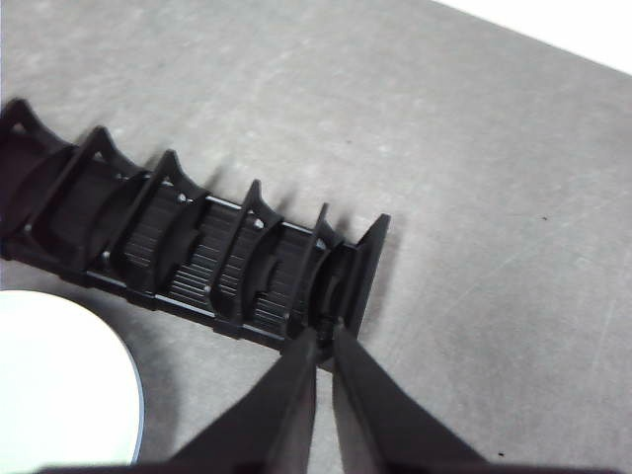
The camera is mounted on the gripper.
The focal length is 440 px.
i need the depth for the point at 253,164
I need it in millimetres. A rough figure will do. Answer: 452 millimeters
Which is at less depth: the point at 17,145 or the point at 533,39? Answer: The point at 17,145
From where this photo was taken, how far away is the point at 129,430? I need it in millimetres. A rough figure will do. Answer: 329 millimeters
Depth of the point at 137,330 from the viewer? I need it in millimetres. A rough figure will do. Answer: 365 millimeters
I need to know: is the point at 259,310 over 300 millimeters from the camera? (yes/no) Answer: Yes
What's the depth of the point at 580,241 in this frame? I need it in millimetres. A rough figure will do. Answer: 470 millimeters
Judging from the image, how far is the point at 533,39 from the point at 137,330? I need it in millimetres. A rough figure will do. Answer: 608 millimeters
